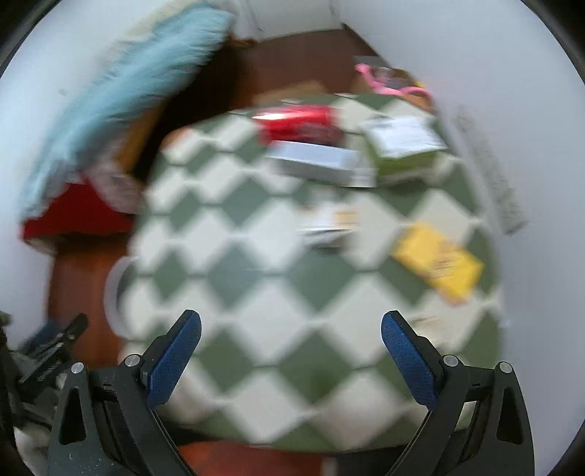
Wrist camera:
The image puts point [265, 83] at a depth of 1152 millimeters.
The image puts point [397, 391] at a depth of 192 millimeters.
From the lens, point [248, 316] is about 256 millimeters away.
